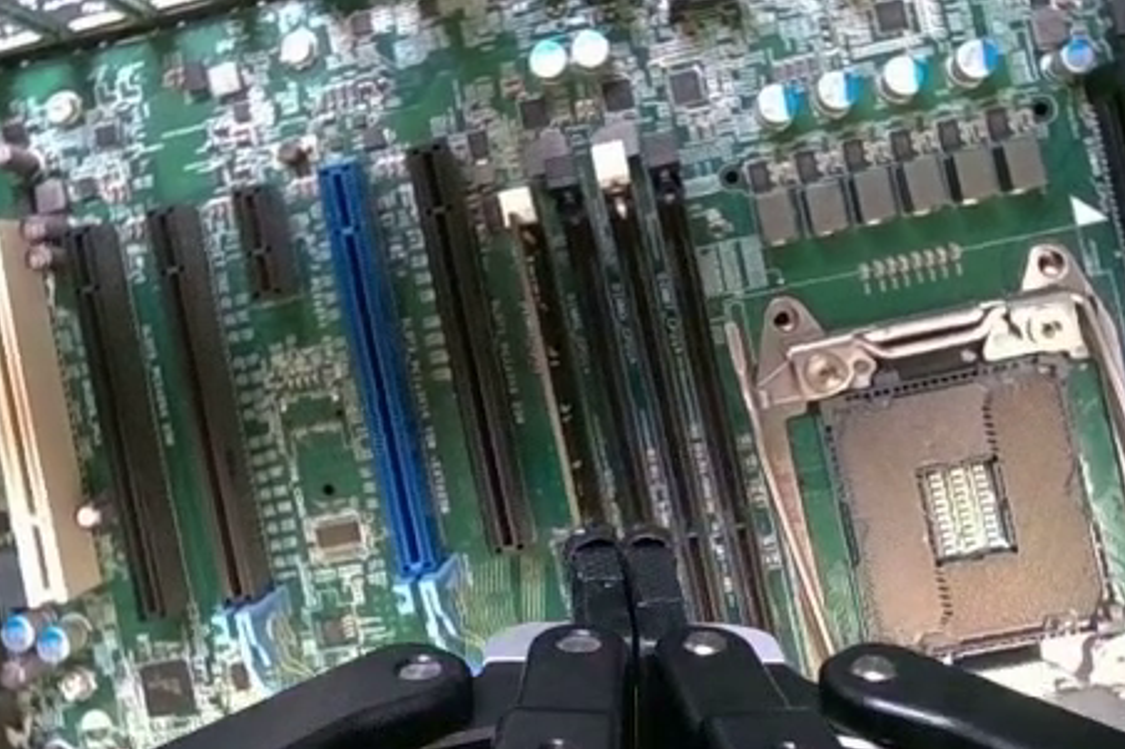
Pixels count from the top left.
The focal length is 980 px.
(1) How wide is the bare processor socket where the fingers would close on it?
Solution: 4.8 centimetres wide.
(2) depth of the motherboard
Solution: About 21.0 centimetres.
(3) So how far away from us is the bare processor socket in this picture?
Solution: I'd say 20.5 centimetres.
